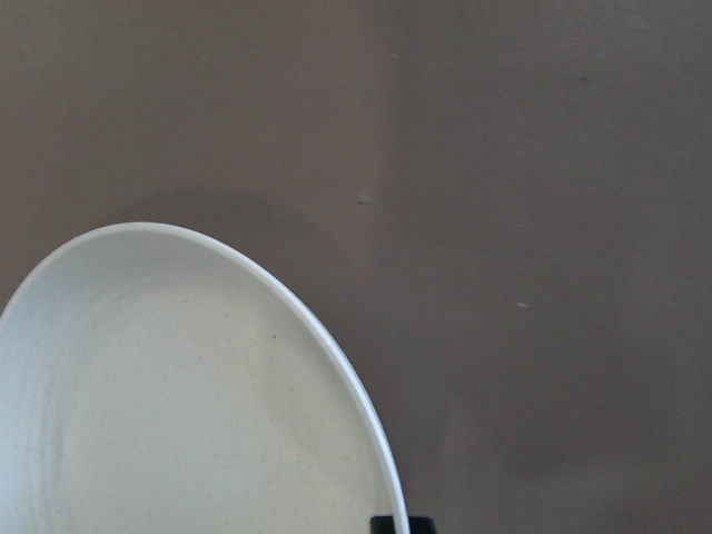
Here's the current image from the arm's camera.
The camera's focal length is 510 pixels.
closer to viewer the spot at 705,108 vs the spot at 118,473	The spot at 705,108
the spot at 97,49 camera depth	21.9cm
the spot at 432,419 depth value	17.8cm
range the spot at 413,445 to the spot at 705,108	14.0cm
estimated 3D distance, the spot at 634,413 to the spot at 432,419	6.3cm
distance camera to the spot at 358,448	17.6cm
